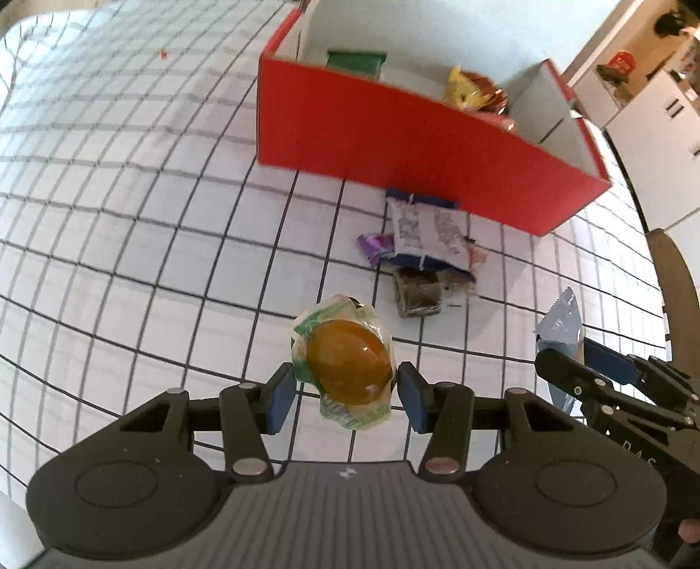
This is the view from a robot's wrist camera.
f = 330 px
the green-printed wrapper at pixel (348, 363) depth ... 5.7 inches
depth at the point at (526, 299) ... 10.4 inches
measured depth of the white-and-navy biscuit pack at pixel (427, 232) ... 9.1 inches
